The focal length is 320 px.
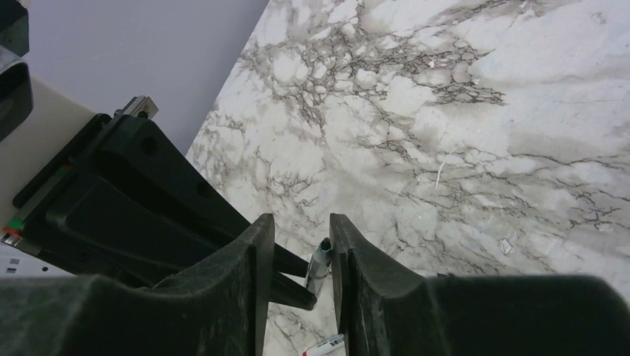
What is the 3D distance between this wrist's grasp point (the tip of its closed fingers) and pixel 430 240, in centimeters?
15.7

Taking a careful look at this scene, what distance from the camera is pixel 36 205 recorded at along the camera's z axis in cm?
11.1

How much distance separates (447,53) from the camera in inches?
12.35

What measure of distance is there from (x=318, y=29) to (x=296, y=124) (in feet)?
0.53

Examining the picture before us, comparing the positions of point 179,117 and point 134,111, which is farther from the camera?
point 179,117

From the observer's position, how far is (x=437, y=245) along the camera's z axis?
0.26 m

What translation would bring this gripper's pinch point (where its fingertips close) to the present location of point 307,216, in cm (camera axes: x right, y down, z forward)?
(-0.5, 2.4, 22.4)

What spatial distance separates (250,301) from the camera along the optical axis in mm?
84

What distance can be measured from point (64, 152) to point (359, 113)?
0.29 metres

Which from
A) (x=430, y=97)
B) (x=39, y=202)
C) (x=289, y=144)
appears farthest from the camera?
(x=289, y=144)

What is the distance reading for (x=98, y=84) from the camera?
1.910ft

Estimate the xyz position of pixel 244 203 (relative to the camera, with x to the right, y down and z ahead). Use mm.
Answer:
(-106, 34, 471)

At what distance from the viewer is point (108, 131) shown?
0.427 feet

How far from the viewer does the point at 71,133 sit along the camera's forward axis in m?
0.13

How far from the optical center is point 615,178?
0.20 m

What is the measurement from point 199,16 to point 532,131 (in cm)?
62.4

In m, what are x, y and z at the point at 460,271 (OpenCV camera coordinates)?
(0.108, 0.069, 0.242)

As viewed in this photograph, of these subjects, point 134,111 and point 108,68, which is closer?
point 134,111

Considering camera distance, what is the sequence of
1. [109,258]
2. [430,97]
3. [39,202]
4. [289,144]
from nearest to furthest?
[39,202]
[109,258]
[430,97]
[289,144]

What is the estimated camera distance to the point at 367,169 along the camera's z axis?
0.34 meters

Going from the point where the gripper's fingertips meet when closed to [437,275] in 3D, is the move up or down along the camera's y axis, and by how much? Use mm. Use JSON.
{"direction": "down", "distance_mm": 56}

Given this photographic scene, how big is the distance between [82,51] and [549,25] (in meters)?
0.67

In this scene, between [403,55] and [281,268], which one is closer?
[281,268]

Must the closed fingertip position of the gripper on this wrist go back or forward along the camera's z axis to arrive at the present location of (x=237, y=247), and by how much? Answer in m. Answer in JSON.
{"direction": "back", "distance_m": 0.049}

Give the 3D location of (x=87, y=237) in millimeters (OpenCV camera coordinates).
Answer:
(-83, 21, 114)

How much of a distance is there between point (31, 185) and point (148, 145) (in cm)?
4.2

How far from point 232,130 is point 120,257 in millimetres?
456
